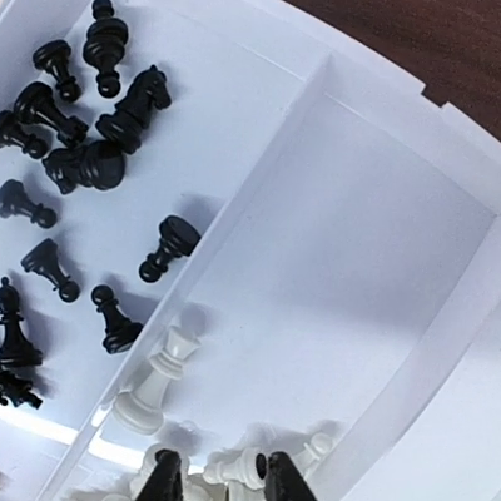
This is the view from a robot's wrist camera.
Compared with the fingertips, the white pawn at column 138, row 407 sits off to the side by 29 millimetres to the left.
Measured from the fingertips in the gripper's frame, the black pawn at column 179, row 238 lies 14 millimetres to the left, 34 millimetres up and 63 millimetres forward.
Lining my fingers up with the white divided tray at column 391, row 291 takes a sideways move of 58 millimetres to the right.
